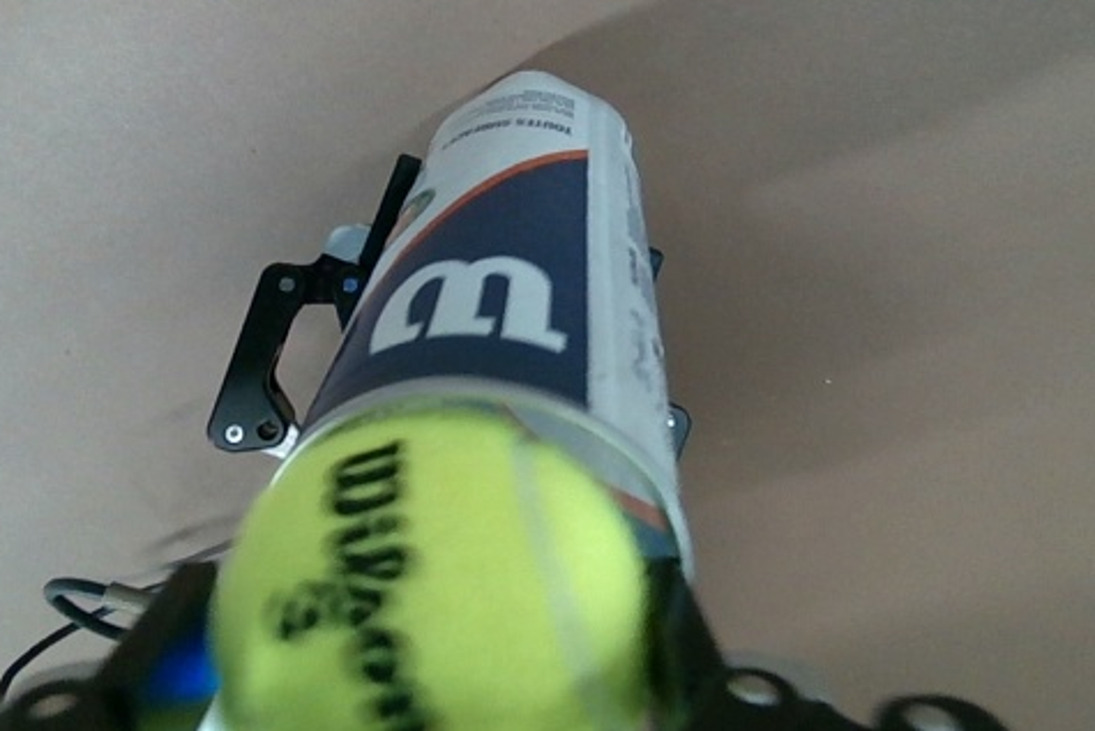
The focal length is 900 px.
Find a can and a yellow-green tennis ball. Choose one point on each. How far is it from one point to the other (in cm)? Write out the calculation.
Can: pixel (510, 296), depth ~ 16.4 cm
Yellow-green tennis ball: pixel (427, 612), depth ~ 11.5 cm
Difference in the image plane ~ 4.1 cm
Depth difference = 16.4 - 11.5 = 4.9 cm
Distance = sqrt(difference in the image plane**2 + depth difference**2) = sqrt(4.1**2 + 4.9**2) = 6.4 cm
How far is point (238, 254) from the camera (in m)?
0.373
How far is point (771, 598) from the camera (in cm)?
42.9
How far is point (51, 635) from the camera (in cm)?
51.8
